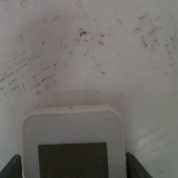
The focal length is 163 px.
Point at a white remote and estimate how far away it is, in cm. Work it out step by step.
Position in the image: (72, 125)
Edge pixels: (22, 166), (126, 160)
Apparent span = √((126 − 22)² + (166 − 160)²) = 104 px
Real span ≈ 5.5 cm
Distance from the camera = focal length × real span / apparent span = 163 × 5.5 / 104 = 8.6 cm
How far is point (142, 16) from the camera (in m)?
0.095
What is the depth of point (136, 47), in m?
0.096
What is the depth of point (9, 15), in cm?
10.2
